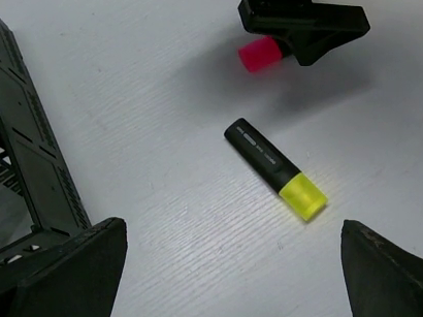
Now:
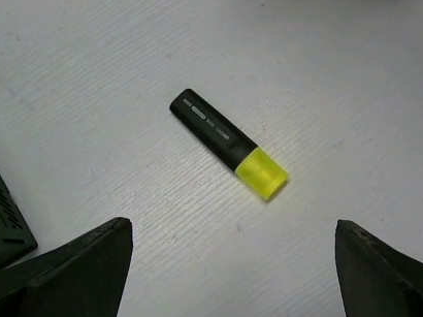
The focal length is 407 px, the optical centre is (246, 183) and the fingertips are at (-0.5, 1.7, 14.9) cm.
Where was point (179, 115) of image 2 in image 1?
[232, 140]
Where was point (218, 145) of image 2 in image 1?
[265, 169]
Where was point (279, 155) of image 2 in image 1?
[320, 181]
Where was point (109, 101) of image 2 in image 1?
[172, 126]
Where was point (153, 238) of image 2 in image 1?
[201, 248]
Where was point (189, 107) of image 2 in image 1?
[241, 134]
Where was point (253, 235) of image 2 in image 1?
[292, 253]
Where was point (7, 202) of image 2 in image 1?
[79, 207]
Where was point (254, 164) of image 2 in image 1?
[296, 187]
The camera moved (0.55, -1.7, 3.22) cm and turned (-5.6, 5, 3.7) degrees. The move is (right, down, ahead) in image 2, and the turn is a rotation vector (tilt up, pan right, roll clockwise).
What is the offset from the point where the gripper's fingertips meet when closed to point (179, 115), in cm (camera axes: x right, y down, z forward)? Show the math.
Same point in image 1: (232, 140)
Lens distortion: small
Without the rotation = (232, 140) rotated by (5.6, -5, -3.7) degrees = (192, 101)
Disparity in y = 101 - 115 = -14 px
Pixels from centre = 101 - 183 = -82 px
Depth = (focal length · move down - pixels from centre · move ahead) / disparity = (407 · (-1.7) - (-82) · 3.22) / (-14) = (-691.9 - (-264.04)) / (-14) = -427.86 / (-14) = 30.6 cm
Right of the camera = (x - centre x) · depth / focal length = (179 - 246) · 30.6 / 407 = -5.0 cm
Down from the camera = (y - centre y) · depth / focal length = (115 - 183) · 30.6 / 407 = -5.1 cm
Offset = (right, down, depth) - fingertips = (-5.0, -5.1, 30.6) - (-0.5, 1.7, 14.9) = (-4.5, -6.8, 15.7) cm
If I closed now, would that point be between the fingertips? no
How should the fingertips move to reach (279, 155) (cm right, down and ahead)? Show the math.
Same point in image 1: (320, 181)
Lens distortion: small
Without the rotation = (320, 181) rotated by (5.6, -5, -3.7) degrees = (283, 138)
Disparity in y = 138 - 155 = -17 px
Pixels from centre = 138 - 183 = -45 px
Depth = (focal length · move down - pixels from centre · move ahead) / disparity = (407 · (-1.7) - (-45) · 3.22) / (-17) = (-691.9 - (-144.9)) / (-17) = -547 / (-17) = 32.2 cm
Right of the camera = (x - centre x) · depth / focal length = (279 - 246) · 32.2 / 407 = 2.6 cm
Down from the camera = (y - centre y) · depth / focal length = (155 - 183) · 32.2 / 407 = -2.2 cm
Offset = (right, down, depth) - fingertips = (2.6, -2.2, 32.2) - (-0.5, 1.7, 14.9) = (3.1, -3.9, 17.3) cm
If I closed now, would that point be between the fingertips? no
